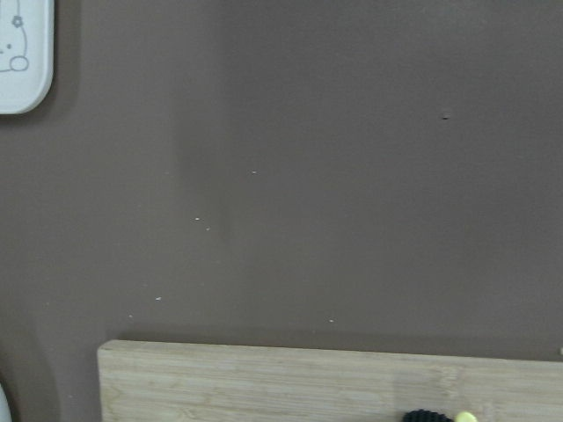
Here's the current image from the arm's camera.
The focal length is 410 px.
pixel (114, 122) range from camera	305 millimeters
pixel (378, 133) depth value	265 millimeters
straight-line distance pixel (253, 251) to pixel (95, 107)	164 millimeters
